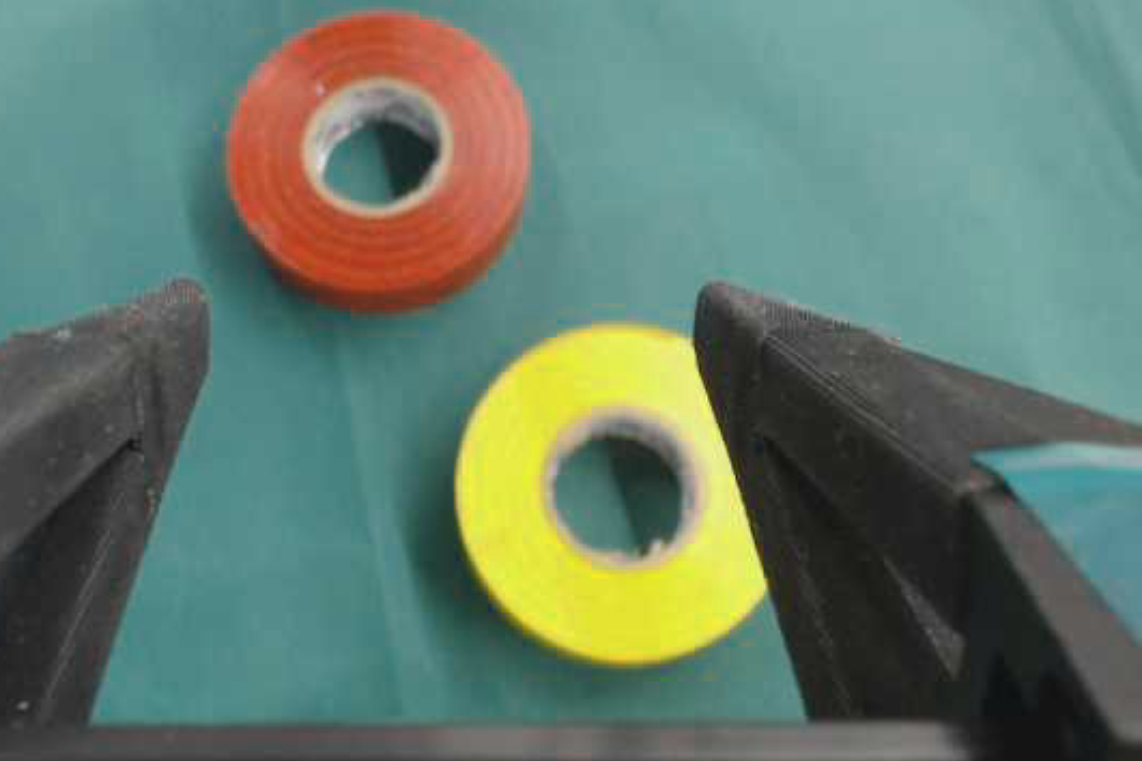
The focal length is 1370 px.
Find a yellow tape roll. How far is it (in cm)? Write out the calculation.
Location: (618, 611)
Edges: (546, 341), (646, 664)
Apparent span = √((646 − 546)² + (664 − 341)²) = 338 px
True span ≈ 7.4 cm
Distance from the camera = focal length × true span ÷ apparent span = 1370 × 7.4 ÷ 338 = 30.0 cm
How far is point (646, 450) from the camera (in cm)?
32.7
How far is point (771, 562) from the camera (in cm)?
14.1
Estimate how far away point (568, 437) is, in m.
0.311
